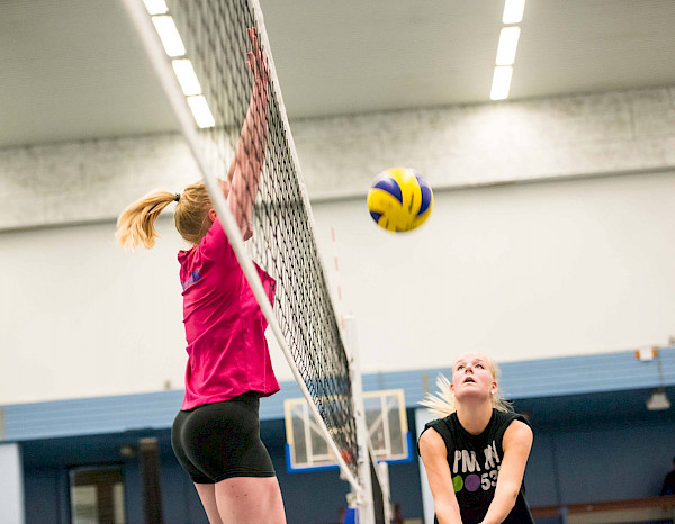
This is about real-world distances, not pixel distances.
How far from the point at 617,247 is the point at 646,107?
2.31 metres

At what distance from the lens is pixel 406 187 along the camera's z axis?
5.40 meters

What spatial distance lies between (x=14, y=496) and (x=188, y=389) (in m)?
10.1

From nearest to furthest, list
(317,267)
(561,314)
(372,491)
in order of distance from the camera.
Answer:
(317,267)
(372,491)
(561,314)

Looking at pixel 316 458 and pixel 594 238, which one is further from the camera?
pixel 594 238

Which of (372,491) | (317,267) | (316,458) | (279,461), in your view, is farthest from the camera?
(279,461)

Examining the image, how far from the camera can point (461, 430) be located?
3506 millimetres

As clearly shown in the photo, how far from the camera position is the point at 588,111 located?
13344 mm

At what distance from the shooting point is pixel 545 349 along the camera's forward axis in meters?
12.9

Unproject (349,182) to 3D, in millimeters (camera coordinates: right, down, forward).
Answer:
(188, -1262, 13242)

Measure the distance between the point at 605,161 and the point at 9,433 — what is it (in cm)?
982

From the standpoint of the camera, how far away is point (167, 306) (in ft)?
43.3

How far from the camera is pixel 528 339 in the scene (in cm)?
1291

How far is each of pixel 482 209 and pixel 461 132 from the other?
1289 millimetres

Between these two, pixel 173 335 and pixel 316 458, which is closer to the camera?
pixel 316 458

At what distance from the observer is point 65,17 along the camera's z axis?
10.3 meters

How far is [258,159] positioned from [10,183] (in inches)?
476

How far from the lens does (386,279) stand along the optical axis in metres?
13.2

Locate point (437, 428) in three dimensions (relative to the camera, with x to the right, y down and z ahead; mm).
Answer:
(418, 701, 3492)

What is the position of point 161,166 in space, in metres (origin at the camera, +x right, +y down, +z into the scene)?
(-2.85, -1.54, 13.47)

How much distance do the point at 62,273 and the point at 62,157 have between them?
6.21 ft

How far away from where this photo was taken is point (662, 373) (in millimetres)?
11469

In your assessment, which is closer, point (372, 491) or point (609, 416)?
point (372, 491)
